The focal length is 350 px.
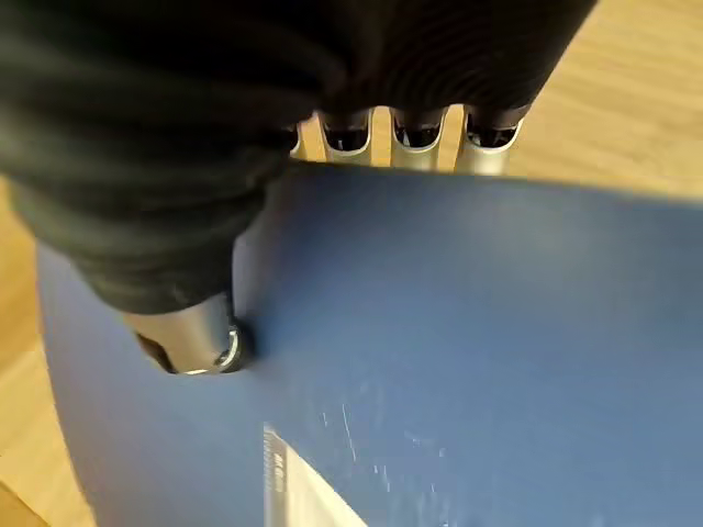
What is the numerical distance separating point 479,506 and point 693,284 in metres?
0.066

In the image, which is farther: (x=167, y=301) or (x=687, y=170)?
(x=687, y=170)

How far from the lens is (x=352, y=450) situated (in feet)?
0.324

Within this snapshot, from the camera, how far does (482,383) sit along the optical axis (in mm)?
81

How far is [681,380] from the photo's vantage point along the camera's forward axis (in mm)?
64

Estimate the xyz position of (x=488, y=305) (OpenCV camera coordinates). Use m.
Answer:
(0.035, 0.006, 0.079)

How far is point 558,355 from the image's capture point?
74 millimetres

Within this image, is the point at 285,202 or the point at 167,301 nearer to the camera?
the point at 167,301

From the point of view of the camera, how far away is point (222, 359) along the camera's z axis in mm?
92

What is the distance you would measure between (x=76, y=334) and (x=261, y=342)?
10.7 centimetres

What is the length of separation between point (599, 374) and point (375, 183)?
0.066m

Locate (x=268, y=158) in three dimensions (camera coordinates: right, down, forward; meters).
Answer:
(-0.012, -0.022, 0.063)

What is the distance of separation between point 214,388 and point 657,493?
0.384 ft

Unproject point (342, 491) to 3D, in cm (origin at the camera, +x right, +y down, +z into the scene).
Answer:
(0.3, 6.1, 10.1)

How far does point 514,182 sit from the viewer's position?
8.3cm

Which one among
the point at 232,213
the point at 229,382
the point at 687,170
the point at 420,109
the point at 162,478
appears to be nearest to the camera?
the point at 232,213

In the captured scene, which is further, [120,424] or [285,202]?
[120,424]

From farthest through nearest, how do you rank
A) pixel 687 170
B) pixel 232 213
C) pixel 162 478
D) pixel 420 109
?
pixel 687 170, pixel 162 478, pixel 420 109, pixel 232 213

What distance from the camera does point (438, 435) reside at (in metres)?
0.087

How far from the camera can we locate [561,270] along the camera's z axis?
75mm

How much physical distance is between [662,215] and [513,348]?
0.039 m

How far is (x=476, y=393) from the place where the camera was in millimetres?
82

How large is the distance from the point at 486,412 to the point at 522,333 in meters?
0.021
